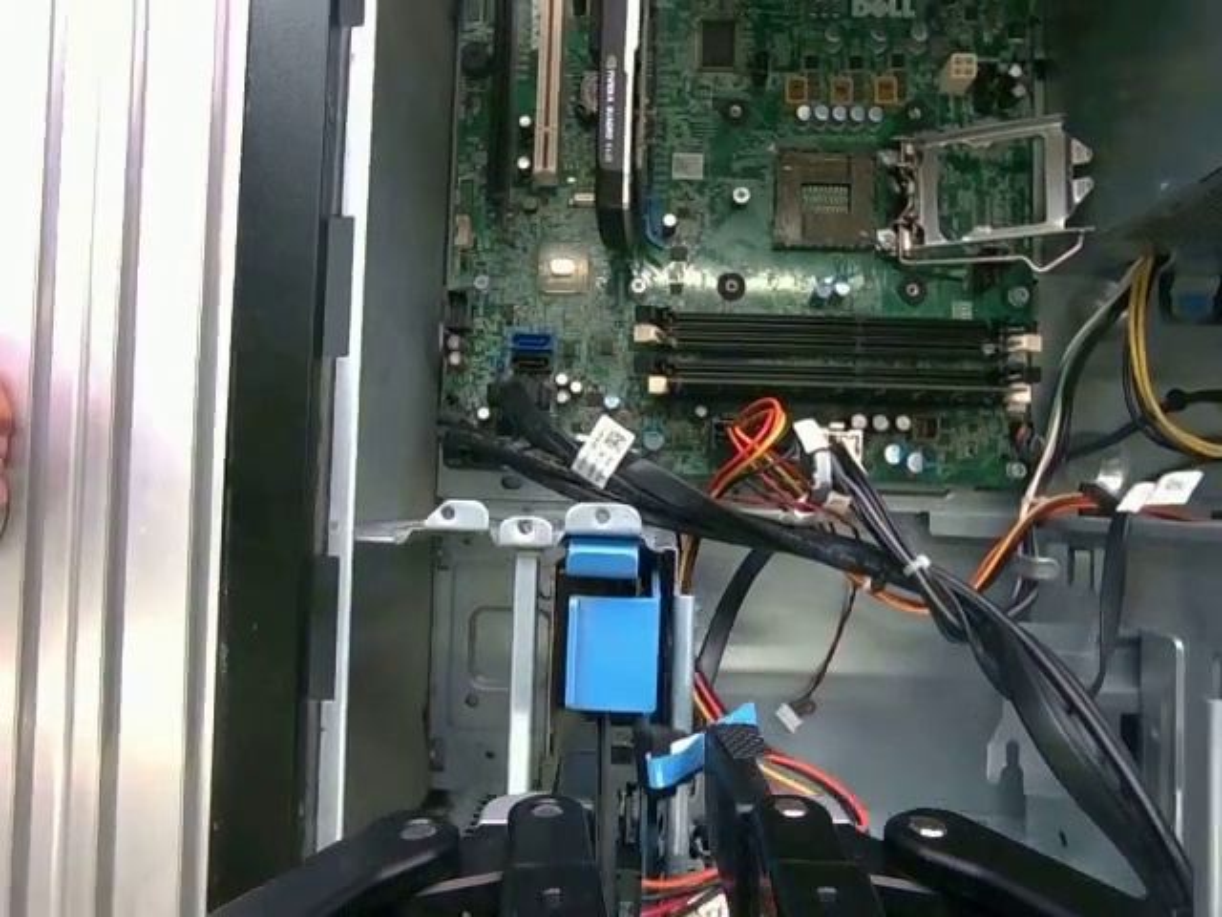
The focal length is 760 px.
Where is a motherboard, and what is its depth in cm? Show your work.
Location: (707, 220)
Edges: (451, 243), (1041, 243)
Span in pixels = 1041 - 451 = 590 px
Real span ~ 23.8 cm
Depth = focal length * real span / span in pixels = 760 * 23.8 / 590 = 30.7 cm
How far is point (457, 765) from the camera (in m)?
0.329
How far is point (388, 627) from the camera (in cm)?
26.8
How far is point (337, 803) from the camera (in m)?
0.168
